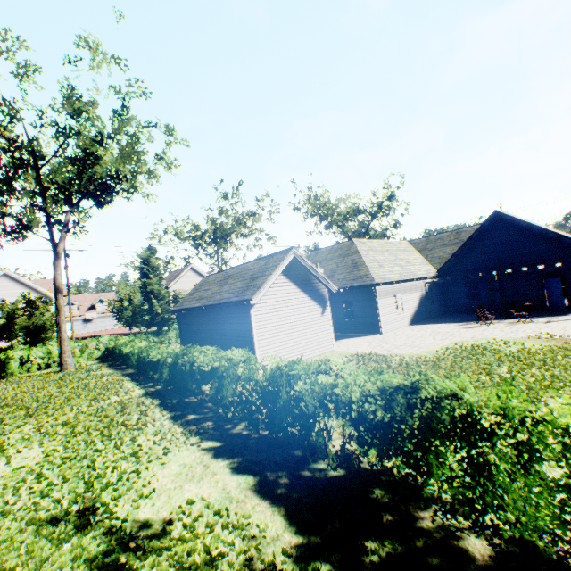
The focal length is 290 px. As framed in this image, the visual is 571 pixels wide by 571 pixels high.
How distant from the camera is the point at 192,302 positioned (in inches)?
741

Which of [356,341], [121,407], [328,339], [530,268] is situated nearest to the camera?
[121,407]

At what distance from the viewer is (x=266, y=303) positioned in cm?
1365

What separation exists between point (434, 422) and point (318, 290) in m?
12.4

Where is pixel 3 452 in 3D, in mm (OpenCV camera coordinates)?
(-6131, 3632, 6199)

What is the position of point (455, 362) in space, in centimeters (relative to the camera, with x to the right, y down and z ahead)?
(637, 289, 1070)

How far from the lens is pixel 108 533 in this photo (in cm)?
386

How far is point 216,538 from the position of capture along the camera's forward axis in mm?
3863

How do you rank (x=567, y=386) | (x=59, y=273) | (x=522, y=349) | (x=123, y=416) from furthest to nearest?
(x=59, y=273) → (x=522, y=349) → (x=123, y=416) → (x=567, y=386)

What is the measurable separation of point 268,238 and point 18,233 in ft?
69.8

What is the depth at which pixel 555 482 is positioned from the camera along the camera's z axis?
269 centimetres

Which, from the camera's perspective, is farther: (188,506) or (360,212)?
(360,212)

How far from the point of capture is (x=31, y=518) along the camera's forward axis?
4281 mm

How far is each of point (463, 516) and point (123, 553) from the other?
4.25m

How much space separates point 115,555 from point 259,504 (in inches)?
78.2

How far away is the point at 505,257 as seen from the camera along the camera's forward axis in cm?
2186

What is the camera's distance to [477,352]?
11758mm

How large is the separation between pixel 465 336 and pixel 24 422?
727 inches

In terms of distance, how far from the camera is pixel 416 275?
2312 cm

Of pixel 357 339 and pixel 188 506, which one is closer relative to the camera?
pixel 188 506

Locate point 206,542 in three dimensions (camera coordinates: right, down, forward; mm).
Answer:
(-1065, 3472, 3852)

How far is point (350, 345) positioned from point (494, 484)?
1398 cm
